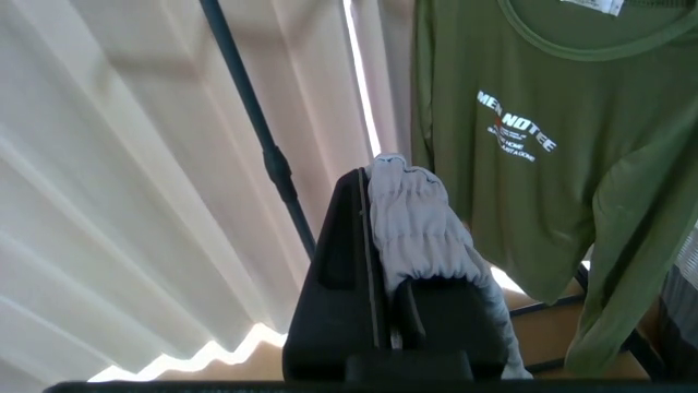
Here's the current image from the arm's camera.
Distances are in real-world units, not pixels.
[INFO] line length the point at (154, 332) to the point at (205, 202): 60 cm.
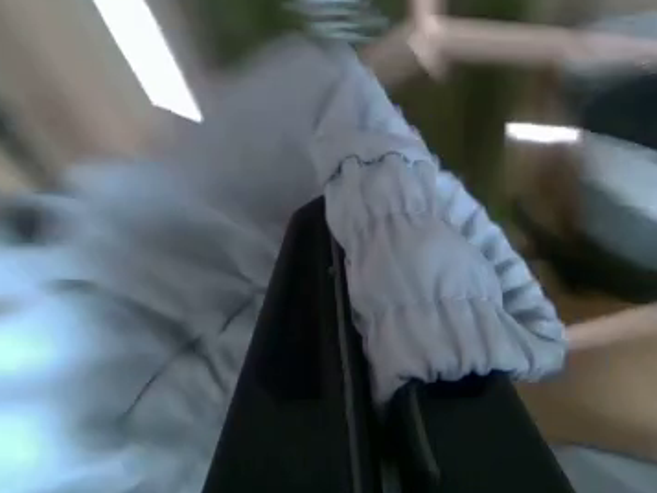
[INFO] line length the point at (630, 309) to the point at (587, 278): 10 cm.
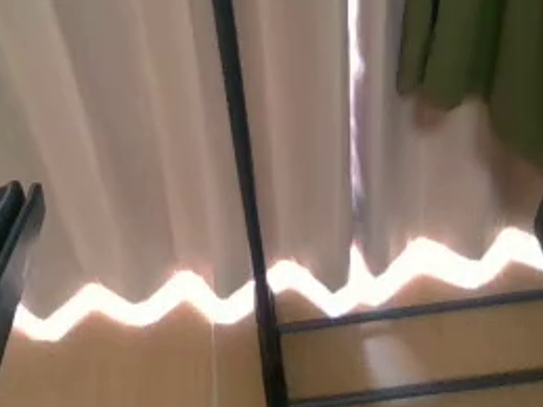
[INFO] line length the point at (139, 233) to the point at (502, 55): 68 cm.
